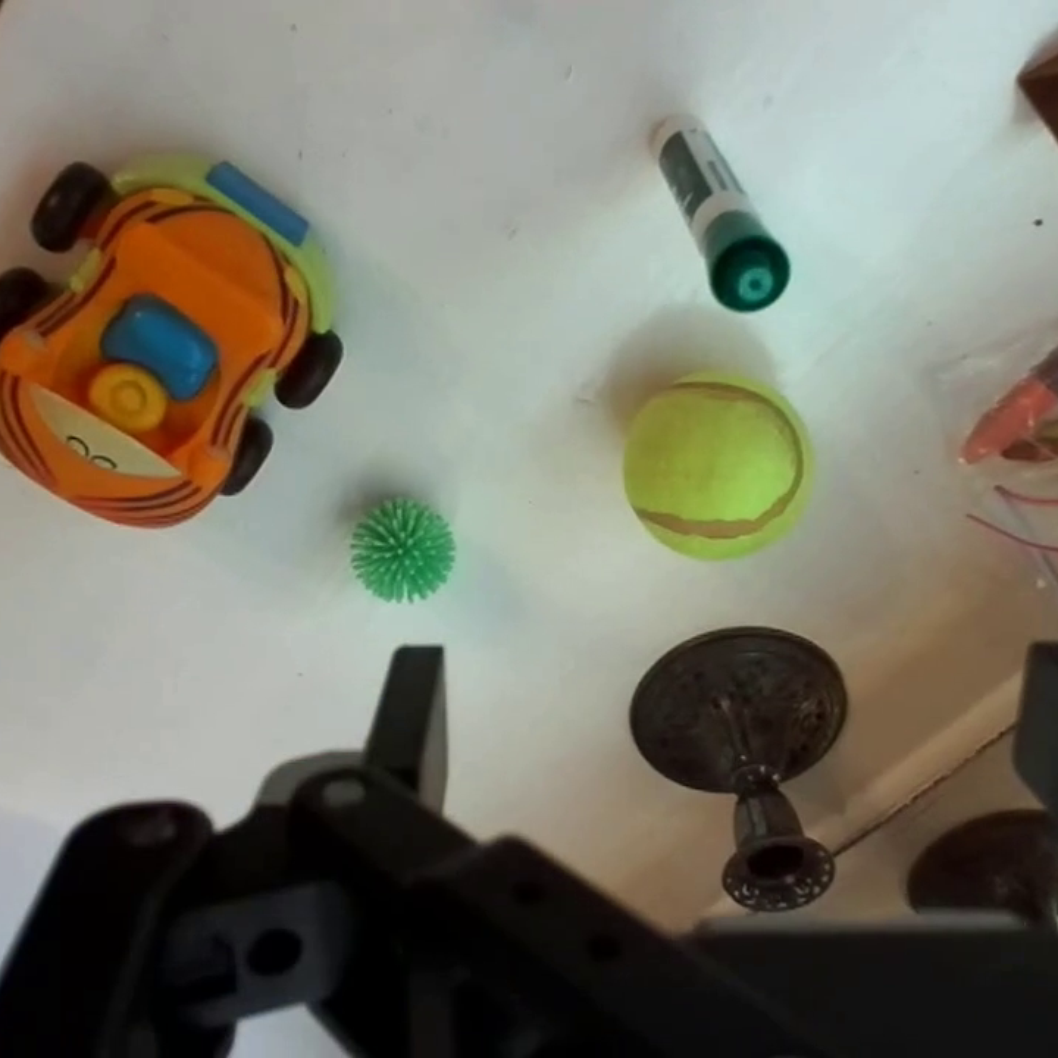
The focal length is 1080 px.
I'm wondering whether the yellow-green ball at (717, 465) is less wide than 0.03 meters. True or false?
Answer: false
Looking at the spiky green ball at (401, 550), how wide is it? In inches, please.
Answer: 1.5
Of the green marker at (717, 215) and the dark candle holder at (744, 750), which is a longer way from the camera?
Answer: dark candle holder
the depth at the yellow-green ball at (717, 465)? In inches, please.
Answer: 13.0
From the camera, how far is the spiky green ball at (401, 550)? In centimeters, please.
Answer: 38.5
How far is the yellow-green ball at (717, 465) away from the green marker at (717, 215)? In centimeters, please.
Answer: 9.6
